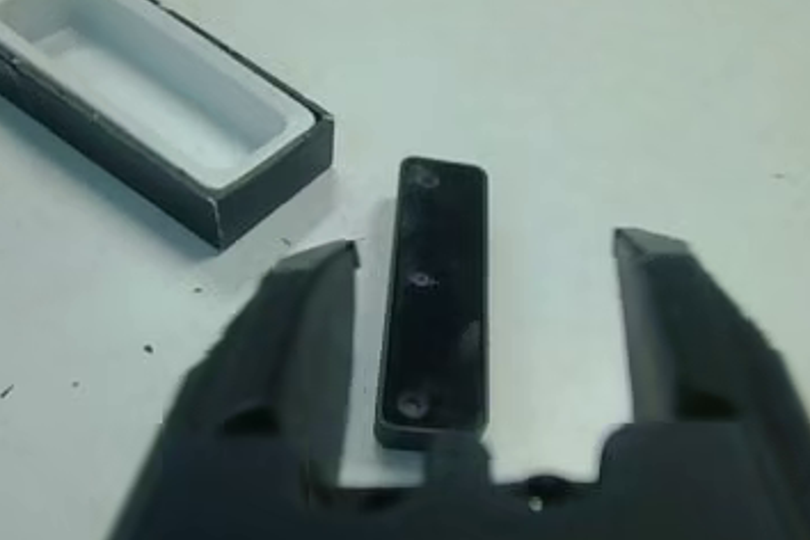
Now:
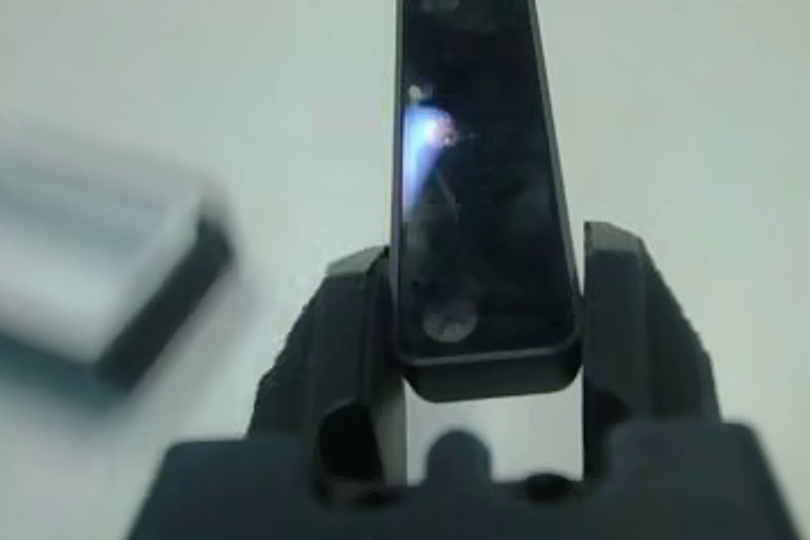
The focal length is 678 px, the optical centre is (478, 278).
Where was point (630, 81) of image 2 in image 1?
[678, 117]
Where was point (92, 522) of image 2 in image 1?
[182, 340]
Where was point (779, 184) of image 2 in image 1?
[772, 237]
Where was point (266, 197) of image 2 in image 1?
[360, 125]
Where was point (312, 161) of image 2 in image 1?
[403, 105]
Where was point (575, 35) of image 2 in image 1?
[644, 63]
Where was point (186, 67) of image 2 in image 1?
out of view
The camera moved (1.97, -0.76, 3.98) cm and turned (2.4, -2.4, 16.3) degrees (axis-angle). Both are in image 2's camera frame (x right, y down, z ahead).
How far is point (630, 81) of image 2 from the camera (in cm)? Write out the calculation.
Match in image 1: (678, 117)
Lens distortion: small
Without the rotation = (678, 117) rotated by (-2.4, 2.4, -16.3) degrees = (657, 91)
Parallax in x = 657 − 630 = 27 px
Pixels from centre = 657 − 478 = 179 px
Depth = (focal length × move right − pixels from centre × move ahead) / parallax = (678 × 1.97 − 179 × 3.98) / 27 = (1335.66 − 712.42) / 27 = 623.24 / 27 = 23.1 cm
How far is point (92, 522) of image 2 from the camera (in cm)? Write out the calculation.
Match in image 1: (182, 340)
Lens distortion: small
Without the rotation = (182, 340) rotated by (-2.4, 2.4, -16.3) degrees = (246, 443)
Parallax in x = 246 − 92 = 154 px
Pixels from centre = 246 − 478 = -232 px
Depth = (focal length × move right − pixels from centre × move ahead) / parallax = (678 × 1.97 − (-232) × 3.98) / 154 = (1335.66 − (-923.36)) / 154 = 2259.02 / 154 = 14.7 cm
